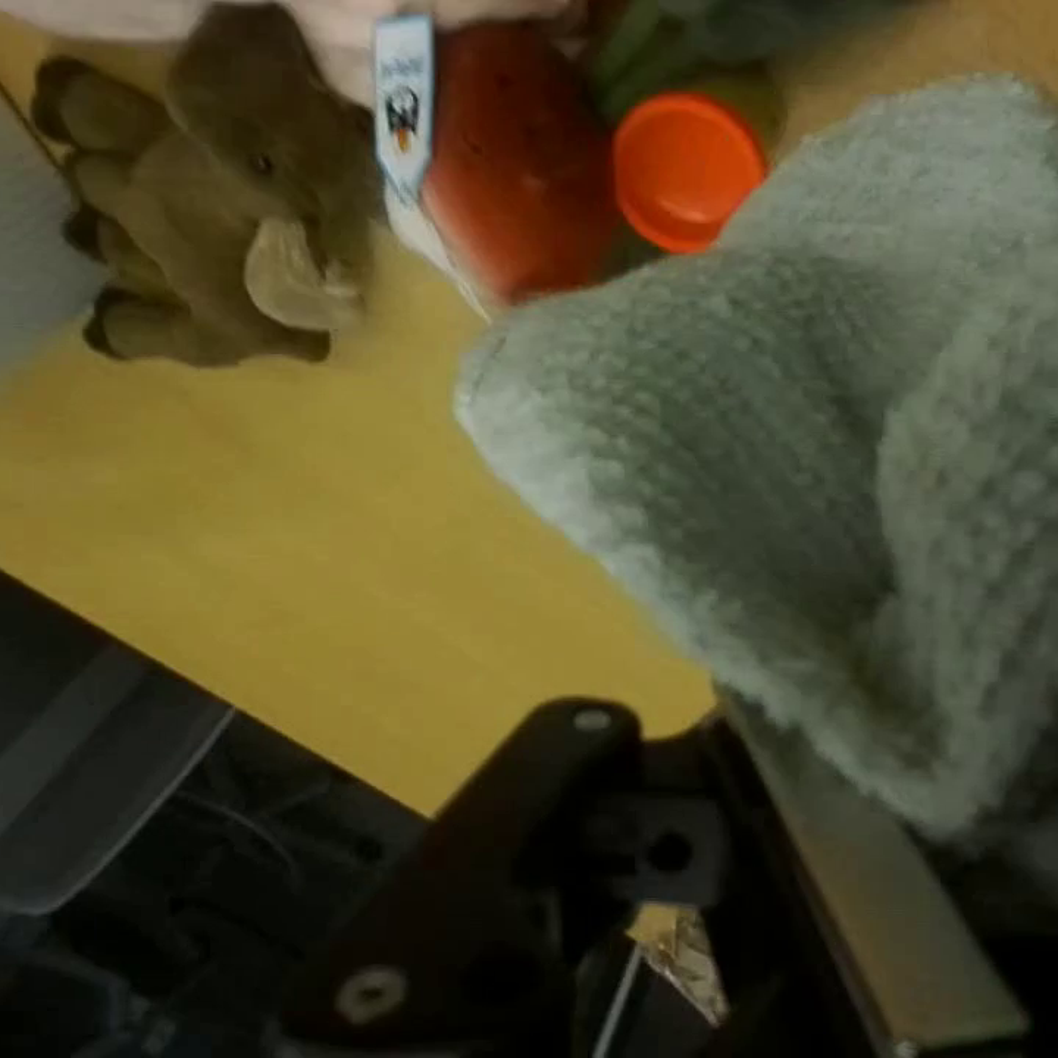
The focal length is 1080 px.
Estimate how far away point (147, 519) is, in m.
0.67
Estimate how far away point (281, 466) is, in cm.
59.0
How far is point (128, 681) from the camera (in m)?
0.81
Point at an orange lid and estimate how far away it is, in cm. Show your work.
Pixel: (691, 159)
Opposite edges: (631, 225), (727, 107)
Size in the image = √((727 − 631)² + (225 − 107)²) = 152 px
Actual size ≈ 4.8 cm
Depth = focal length × actual size / size in the image = 1080 × 4.8 / 152 = 34.1 cm
